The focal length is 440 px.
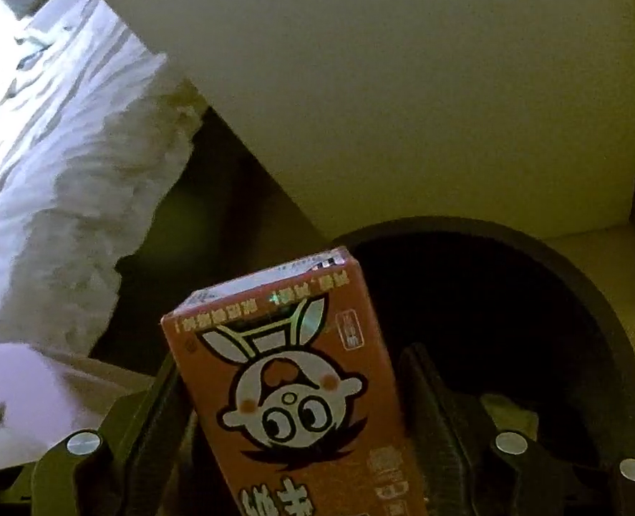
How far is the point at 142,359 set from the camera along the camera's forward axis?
2.351 ft

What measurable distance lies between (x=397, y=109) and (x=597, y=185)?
1.230ft

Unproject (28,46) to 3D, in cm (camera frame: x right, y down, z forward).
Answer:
(-153.4, -113.5, 180.9)

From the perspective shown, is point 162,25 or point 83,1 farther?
point 83,1

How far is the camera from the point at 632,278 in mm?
631

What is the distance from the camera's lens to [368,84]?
0.528m

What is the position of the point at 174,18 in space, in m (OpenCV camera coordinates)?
(-0.167, -0.285, 0.452)

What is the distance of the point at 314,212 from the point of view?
2.567 ft

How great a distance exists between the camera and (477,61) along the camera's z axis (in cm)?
47.6

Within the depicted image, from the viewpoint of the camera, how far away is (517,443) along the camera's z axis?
75mm

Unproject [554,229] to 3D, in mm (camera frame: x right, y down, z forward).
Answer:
(446, -51, 747)

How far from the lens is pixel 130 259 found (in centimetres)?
73.6

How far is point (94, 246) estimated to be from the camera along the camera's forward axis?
2.187 ft

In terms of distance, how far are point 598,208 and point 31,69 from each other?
2416 millimetres

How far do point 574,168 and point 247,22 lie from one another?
522 millimetres

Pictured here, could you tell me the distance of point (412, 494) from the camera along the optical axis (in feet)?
0.335

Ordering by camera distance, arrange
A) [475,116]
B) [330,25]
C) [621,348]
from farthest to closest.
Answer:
[475,116] → [330,25] → [621,348]

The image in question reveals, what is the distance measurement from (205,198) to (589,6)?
2.722ft

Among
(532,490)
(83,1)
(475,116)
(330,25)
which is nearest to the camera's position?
(532,490)

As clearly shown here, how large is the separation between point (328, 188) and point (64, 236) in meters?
0.444

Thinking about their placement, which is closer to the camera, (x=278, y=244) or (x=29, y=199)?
(x=29, y=199)

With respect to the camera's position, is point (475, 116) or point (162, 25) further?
point (475, 116)

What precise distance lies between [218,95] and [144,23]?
14.6 centimetres
